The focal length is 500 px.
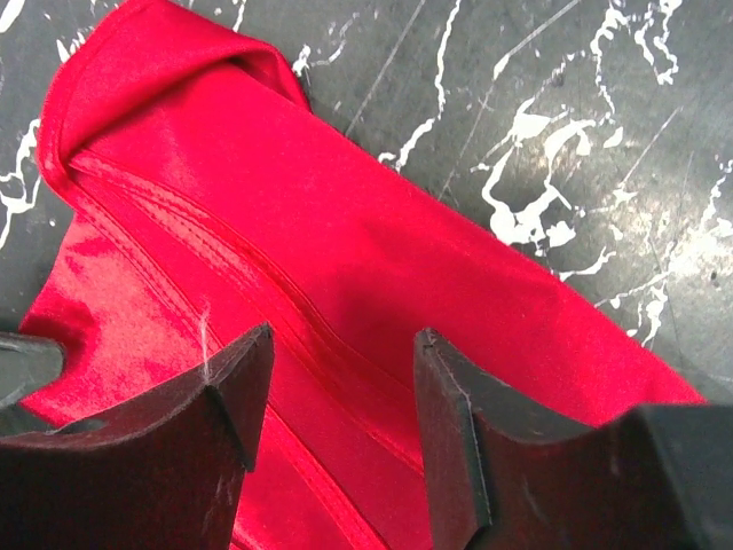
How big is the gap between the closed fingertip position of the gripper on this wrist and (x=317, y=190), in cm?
4.8

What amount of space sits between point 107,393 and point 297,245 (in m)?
0.106

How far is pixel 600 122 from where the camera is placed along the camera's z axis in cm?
14.2

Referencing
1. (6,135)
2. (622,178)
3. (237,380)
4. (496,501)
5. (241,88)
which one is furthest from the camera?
(6,135)

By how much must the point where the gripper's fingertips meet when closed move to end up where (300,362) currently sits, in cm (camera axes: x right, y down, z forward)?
(-1.5, 1.1, 2.4)

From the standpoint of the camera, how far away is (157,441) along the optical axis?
0.221 ft

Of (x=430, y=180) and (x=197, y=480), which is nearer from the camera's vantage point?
(x=197, y=480)

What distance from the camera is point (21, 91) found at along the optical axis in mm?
215

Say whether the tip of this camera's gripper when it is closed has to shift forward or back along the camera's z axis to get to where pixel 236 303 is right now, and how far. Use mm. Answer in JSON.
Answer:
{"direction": "forward", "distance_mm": 27}

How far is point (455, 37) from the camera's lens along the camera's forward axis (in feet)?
0.500

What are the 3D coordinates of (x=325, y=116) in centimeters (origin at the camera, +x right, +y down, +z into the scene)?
(-1.4, -5.4, 17.0)

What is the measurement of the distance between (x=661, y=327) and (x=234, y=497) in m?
0.125

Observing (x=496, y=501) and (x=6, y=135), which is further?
(x=6, y=135)

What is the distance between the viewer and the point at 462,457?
79mm

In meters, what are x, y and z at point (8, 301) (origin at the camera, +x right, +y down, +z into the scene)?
(-0.172, 0.013, 0.236)

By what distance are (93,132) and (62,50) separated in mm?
67

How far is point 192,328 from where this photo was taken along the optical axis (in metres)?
0.184

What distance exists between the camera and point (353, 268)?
0.526 feet

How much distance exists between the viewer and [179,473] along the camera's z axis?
0.240ft

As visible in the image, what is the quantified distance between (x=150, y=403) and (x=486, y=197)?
112mm

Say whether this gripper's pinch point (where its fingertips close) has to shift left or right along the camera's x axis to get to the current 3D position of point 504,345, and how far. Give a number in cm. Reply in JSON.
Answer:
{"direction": "right", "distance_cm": 4.9}

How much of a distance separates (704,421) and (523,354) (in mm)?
115

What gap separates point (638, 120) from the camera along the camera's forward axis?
13.9 centimetres

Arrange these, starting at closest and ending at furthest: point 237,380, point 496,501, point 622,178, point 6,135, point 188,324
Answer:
1. point 496,501
2. point 237,380
3. point 622,178
4. point 188,324
5. point 6,135

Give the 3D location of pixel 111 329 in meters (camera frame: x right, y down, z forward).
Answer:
(-0.102, 0.022, 0.197)

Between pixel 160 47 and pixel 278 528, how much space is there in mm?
172

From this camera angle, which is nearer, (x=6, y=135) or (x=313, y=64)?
(x=313, y=64)
